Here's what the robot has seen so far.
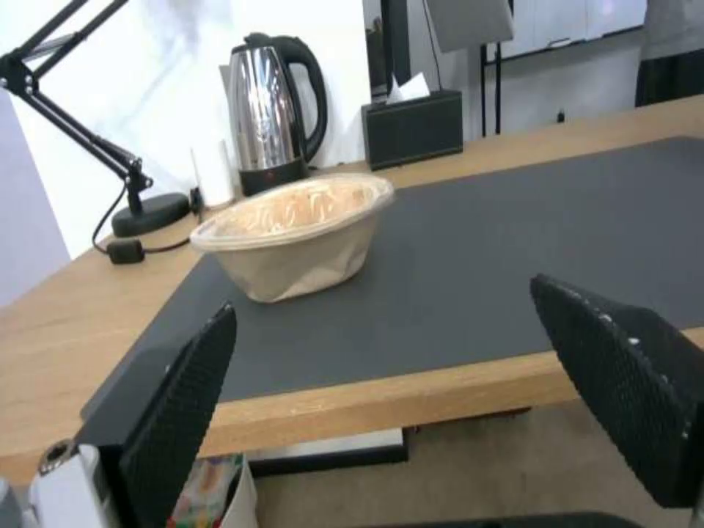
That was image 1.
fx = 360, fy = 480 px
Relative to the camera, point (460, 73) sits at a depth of 2616 millimeters.
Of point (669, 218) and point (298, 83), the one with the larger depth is point (298, 83).
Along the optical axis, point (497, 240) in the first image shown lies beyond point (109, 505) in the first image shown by 321 millimeters.
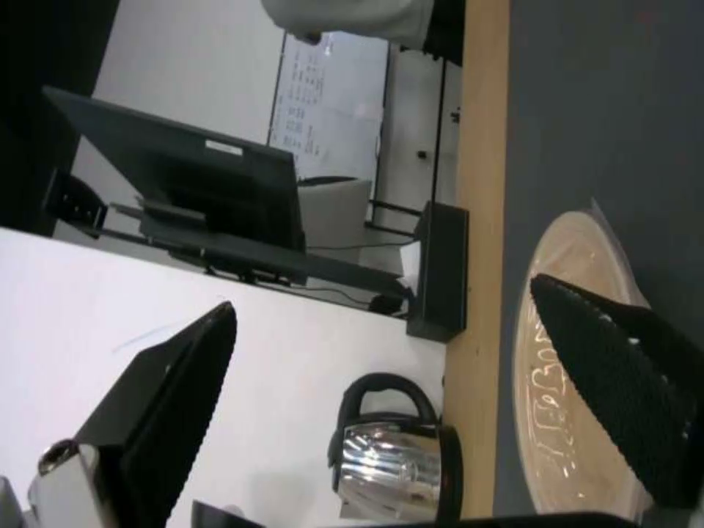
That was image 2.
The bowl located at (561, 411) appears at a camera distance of 322 millimeters.
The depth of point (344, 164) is 2758 millimeters.
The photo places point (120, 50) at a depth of 2926 millimeters.
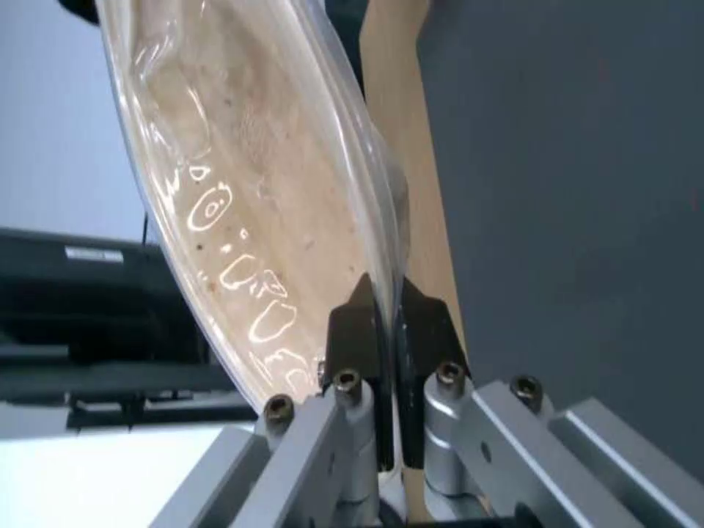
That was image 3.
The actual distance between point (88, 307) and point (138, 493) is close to 268 millimeters.
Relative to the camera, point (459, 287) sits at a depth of 527 millimeters.
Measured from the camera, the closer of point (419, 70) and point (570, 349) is point (570, 349).
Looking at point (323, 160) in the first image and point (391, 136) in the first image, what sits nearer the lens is point (391, 136) in the first image.
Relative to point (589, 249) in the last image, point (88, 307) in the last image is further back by 298 millimeters.
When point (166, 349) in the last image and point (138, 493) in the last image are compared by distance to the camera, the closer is point (138, 493) in the last image.
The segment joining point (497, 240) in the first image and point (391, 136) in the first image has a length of 384 millimeters.
